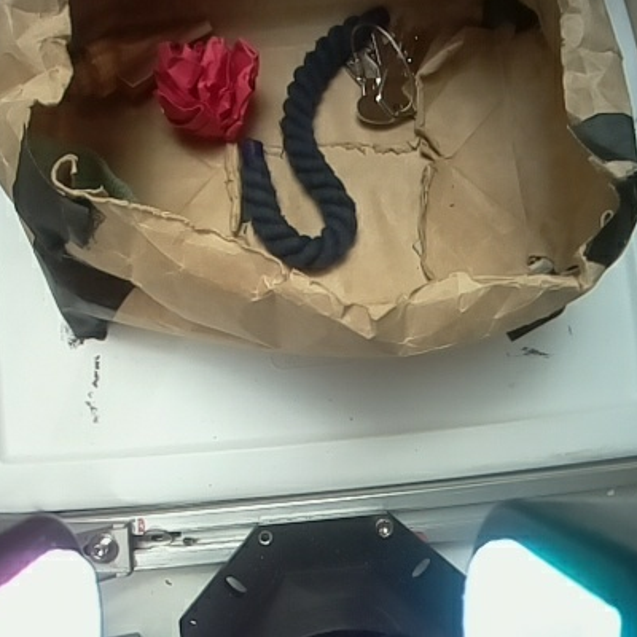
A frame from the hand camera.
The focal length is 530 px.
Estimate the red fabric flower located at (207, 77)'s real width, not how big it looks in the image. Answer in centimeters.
About 4.5 centimeters across.
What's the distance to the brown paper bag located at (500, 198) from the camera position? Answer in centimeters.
Somewhere near 28.2 centimeters.
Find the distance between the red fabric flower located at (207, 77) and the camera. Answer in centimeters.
It's 25.0 centimeters away.
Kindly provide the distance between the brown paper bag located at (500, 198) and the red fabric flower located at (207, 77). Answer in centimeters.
About 16.7 centimeters, straight-line.
